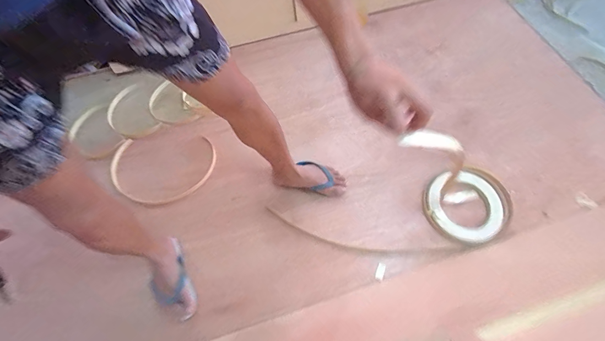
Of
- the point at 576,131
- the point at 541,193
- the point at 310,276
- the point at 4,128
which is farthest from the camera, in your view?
the point at 576,131

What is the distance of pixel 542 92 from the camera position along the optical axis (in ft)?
4.111

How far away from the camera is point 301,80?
128.1 centimetres

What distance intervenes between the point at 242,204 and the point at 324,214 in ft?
0.908

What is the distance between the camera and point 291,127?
4.012ft

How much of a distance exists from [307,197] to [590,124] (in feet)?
3.631

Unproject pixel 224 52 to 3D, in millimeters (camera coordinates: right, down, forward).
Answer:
(-140, -213, 562)

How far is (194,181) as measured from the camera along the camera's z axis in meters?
1.108

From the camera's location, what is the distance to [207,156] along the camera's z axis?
114.9cm

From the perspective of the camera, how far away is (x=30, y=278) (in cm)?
98.2

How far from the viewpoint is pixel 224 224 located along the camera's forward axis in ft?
3.354

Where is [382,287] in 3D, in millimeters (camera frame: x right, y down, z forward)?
(228, 333, 887)

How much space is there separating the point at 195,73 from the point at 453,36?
127.6cm

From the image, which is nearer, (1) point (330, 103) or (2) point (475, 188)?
(2) point (475, 188)

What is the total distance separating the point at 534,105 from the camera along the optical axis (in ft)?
4.076

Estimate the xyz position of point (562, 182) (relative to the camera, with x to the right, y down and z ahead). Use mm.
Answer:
(875, 40, 1048)

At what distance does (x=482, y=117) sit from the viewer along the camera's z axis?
124.4 centimetres

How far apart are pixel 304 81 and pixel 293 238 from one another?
0.647m

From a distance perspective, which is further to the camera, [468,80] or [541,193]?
[468,80]

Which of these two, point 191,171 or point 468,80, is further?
point 468,80

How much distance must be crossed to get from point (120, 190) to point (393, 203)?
92.3cm

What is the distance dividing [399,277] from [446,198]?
27.7 centimetres

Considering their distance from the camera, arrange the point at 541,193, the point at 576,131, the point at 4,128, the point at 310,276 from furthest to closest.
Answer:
the point at 576,131
the point at 541,193
the point at 310,276
the point at 4,128
